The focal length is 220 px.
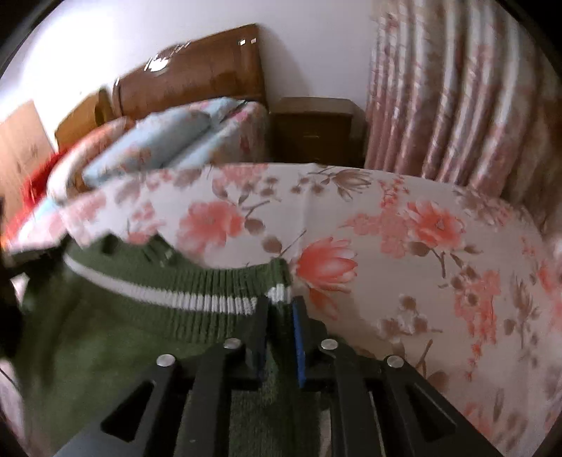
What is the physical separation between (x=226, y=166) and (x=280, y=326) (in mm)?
232

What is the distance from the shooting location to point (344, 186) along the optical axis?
0.219m

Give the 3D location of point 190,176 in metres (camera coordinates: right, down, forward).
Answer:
(-0.124, -0.095, 0.272)

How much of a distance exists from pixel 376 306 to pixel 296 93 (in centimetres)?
155.3

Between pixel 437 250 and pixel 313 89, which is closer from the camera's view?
pixel 437 250

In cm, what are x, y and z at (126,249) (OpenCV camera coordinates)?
(-15.7, 0.4, 18.2)

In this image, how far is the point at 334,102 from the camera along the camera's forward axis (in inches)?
45.48

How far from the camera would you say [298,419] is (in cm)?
8.9

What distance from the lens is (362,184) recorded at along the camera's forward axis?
219 mm

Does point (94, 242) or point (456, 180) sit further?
point (456, 180)

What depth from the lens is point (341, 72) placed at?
3.358 ft

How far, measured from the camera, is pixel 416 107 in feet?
1.287

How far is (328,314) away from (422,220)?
135 millimetres

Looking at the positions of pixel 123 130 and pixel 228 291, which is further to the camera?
pixel 123 130

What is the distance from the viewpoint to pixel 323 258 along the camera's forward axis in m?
0.167

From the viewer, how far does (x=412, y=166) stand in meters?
0.502

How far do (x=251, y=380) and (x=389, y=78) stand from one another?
3.380 ft
